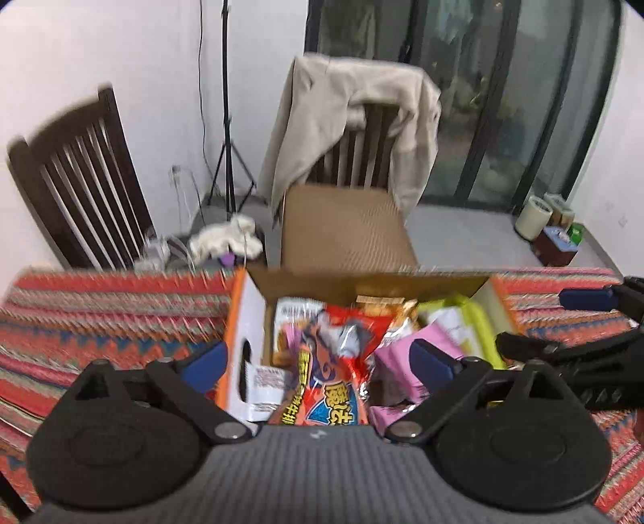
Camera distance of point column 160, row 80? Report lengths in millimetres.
823 mm
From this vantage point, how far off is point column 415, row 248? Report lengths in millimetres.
1640 mm
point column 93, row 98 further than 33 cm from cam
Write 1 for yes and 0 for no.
1
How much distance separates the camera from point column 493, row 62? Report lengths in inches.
50.3 in
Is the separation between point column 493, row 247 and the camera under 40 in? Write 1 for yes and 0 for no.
0
